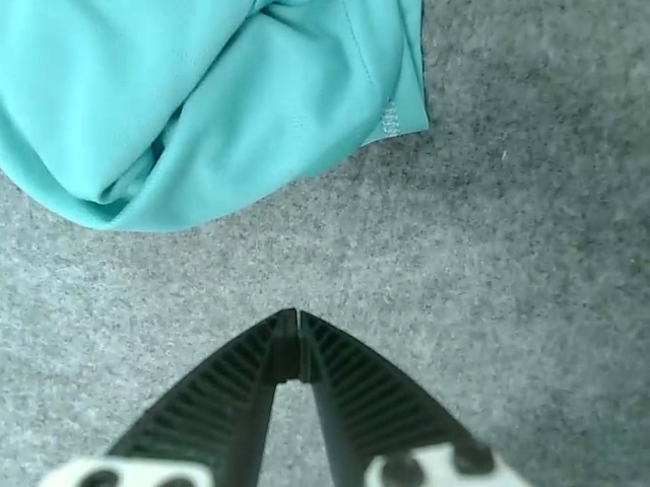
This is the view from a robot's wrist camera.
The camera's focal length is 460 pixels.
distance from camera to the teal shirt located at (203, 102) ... 15.0 centimeters.
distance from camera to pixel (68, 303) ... 21.9 centimeters.
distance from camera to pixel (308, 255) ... 20.5 centimeters.
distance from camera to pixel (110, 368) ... 22.6 centimeters.
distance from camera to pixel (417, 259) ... 20.3 centimeters.
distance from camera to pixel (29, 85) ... 14.3 centimeters.
